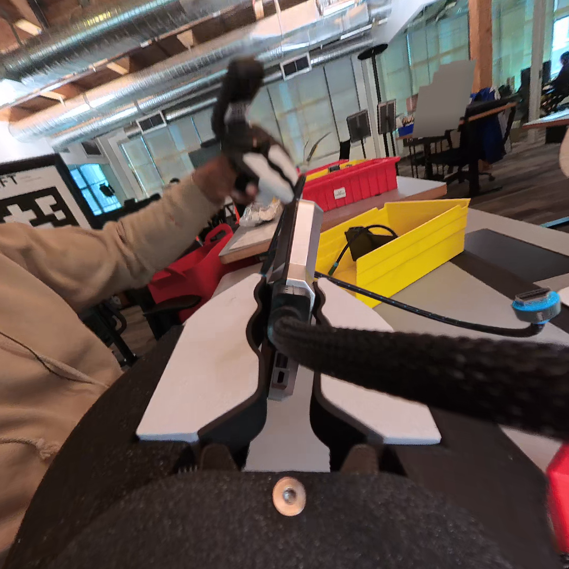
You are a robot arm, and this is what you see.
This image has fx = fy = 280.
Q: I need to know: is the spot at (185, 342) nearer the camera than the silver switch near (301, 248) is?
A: yes
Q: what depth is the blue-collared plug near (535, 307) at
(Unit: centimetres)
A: 21.1 centimetres
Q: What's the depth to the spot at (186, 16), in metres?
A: 3.131 metres
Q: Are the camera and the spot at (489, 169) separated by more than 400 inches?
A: no
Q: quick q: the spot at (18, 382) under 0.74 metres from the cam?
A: yes
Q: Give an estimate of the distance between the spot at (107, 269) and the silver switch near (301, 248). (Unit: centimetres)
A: 50.1 centimetres
